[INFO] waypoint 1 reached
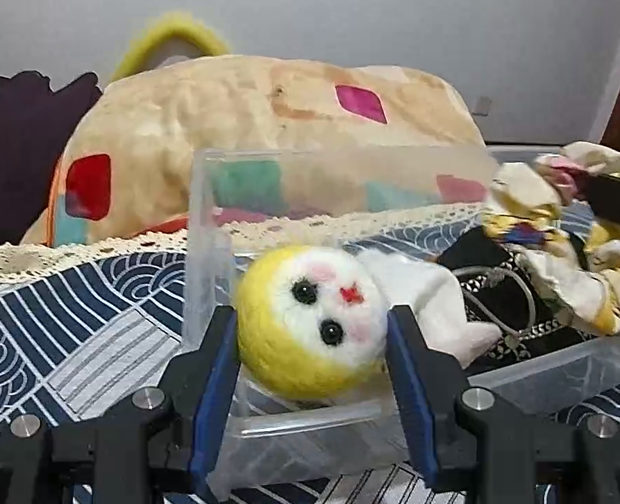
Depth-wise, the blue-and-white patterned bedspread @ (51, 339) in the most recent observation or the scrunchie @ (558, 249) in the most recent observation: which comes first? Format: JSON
{"value": "scrunchie"}

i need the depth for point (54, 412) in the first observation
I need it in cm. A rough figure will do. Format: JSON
{"value_cm": 18}

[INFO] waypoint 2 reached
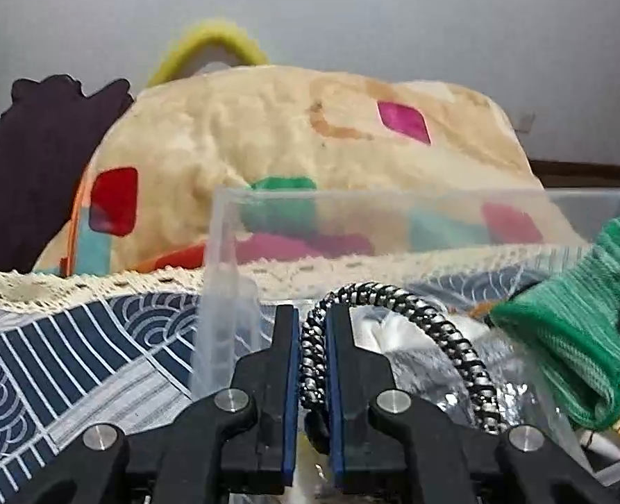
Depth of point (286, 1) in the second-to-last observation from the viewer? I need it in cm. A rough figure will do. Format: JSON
{"value_cm": 123}

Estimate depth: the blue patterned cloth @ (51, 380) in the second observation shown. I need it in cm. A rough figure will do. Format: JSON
{"value_cm": 19}

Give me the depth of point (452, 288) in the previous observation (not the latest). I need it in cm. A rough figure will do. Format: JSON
{"value_cm": 16}

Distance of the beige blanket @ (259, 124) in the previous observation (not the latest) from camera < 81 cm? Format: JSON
{"value": true}

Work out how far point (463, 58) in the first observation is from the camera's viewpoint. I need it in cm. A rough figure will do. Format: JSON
{"value_cm": 151}

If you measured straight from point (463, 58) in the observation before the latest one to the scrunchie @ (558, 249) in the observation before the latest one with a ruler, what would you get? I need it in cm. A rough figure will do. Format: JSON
{"value_cm": 165}

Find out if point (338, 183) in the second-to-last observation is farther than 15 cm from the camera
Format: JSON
{"value": true}

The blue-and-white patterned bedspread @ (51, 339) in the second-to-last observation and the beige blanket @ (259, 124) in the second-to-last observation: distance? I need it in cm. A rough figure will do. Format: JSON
{"value_cm": 44}

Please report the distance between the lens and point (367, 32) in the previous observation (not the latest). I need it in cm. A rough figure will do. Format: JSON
{"value_cm": 137}

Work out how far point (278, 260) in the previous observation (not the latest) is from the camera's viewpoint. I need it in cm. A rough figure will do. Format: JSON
{"value_cm": 12}

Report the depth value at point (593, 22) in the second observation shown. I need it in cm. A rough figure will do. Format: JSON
{"value_cm": 130}

